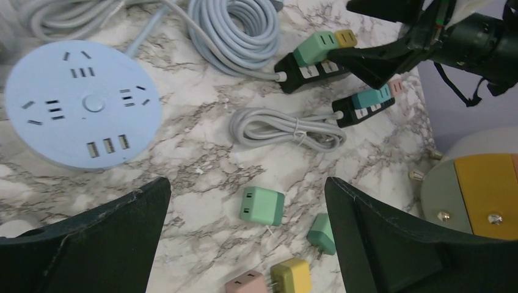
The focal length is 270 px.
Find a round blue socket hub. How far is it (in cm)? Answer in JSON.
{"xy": [83, 107], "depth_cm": 21.5}
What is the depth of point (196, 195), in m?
0.291
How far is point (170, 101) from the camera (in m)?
0.286
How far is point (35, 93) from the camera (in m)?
0.198
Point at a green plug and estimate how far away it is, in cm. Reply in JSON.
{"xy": [263, 201], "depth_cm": 31.1}
